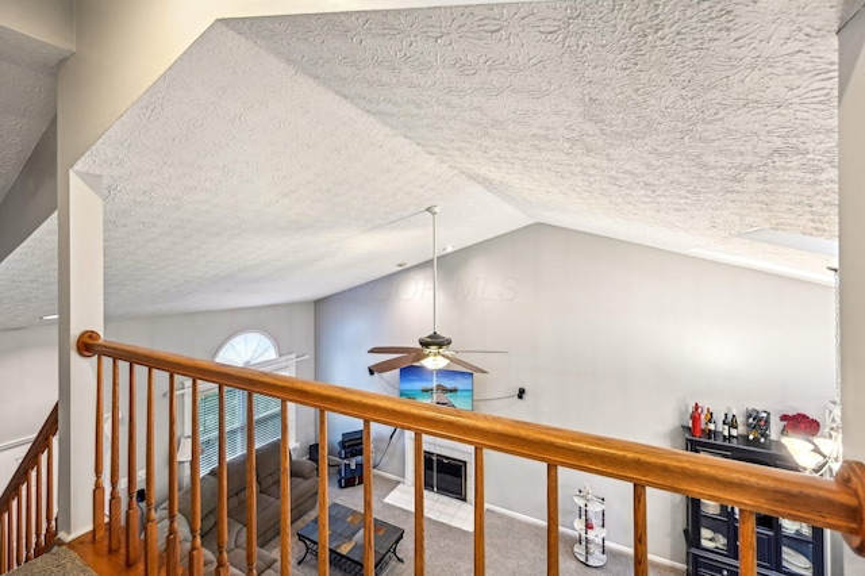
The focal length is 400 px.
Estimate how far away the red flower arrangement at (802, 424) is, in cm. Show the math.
Edges: (779, 420), (820, 425)
Actual size ≈ 39.6 cm
Size in the image = √((820 - 779)² + (425 - 420)²) = 41 px
Depth = focal length · actual size / size in the image = 400 · 39.6 / 41 = 386.3 cm
